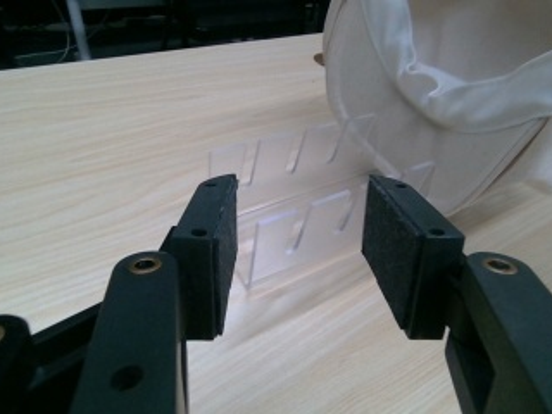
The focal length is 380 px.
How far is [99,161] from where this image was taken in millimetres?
314

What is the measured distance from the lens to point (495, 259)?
0.246 ft

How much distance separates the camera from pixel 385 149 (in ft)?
0.991

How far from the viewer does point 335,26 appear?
29.5 cm

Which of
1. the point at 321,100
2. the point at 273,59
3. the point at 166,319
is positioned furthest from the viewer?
the point at 273,59

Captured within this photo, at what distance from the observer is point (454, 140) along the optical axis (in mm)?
243

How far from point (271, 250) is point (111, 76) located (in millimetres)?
307

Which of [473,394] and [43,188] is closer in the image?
[473,394]

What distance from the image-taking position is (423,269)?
81 millimetres

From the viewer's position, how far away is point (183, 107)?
385mm

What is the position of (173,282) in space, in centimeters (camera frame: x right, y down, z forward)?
(-1.9, 1.4, 7.0)

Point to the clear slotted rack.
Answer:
(301, 221)

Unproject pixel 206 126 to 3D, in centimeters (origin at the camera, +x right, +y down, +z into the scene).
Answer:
(-6.9, -7.9, 36.8)

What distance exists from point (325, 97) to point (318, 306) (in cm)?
27.3

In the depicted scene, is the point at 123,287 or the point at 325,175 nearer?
the point at 123,287

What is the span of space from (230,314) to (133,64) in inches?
13.23

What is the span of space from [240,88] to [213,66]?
0.193 ft

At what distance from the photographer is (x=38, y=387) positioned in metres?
0.059
